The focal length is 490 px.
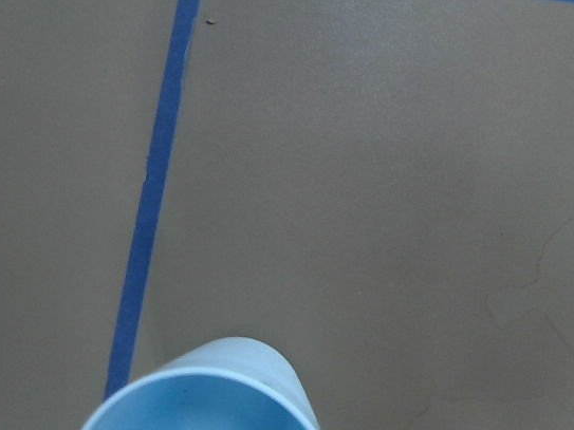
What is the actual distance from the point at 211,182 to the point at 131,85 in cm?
5.9

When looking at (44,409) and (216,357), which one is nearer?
(216,357)

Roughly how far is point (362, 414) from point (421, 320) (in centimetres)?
4.9

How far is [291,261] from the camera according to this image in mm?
219

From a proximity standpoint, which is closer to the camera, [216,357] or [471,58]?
[216,357]

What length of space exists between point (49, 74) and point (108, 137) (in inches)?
1.62

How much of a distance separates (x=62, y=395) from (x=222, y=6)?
0.627ft

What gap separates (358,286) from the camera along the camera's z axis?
21.8 cm

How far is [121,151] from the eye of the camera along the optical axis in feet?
0.726

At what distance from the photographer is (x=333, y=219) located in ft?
0.718

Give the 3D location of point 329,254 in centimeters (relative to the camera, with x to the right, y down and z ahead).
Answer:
(1.9, 1.7, 21.9)

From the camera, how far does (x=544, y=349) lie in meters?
0.216

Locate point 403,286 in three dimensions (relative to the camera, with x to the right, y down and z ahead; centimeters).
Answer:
(5.1, 3.2, 21.8)

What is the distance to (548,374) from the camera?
21.6 cm

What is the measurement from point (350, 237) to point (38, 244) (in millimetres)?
142

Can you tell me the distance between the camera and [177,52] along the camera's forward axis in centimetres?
22.1

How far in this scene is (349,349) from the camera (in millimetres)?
218

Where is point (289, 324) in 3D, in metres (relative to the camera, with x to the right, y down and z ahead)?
(0.001, 0.049, 0.219)

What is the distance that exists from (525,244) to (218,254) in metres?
0.136

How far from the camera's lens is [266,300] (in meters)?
0.219

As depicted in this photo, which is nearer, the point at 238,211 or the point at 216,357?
the point at 216,357
